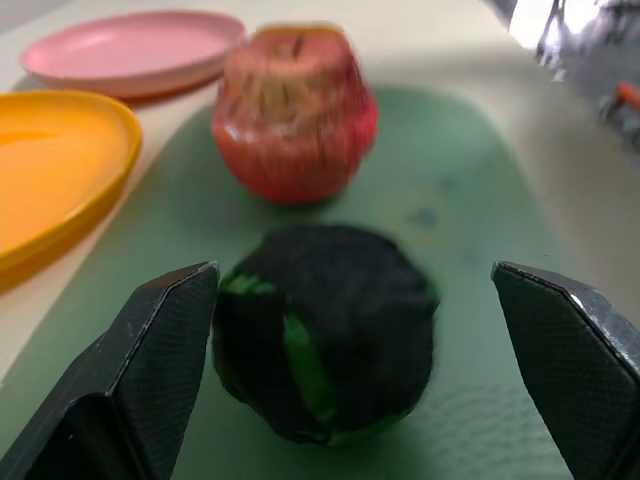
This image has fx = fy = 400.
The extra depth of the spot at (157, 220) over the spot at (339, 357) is 4.7 in.
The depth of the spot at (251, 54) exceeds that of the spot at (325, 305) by 3.7 in.
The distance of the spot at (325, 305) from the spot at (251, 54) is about 5.5 in.
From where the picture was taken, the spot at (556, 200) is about 8.1 in away.
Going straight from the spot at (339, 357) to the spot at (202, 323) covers 1.3 in.
